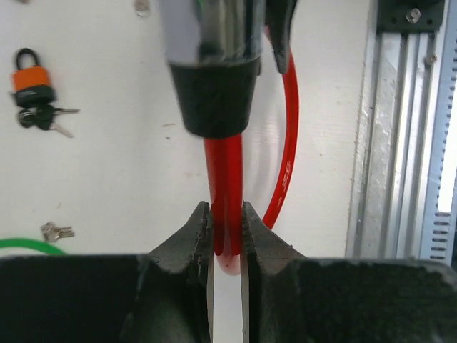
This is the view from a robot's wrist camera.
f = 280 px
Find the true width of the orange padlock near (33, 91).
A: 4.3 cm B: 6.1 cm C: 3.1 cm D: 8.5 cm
A
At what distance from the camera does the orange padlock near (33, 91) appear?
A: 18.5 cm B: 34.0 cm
B
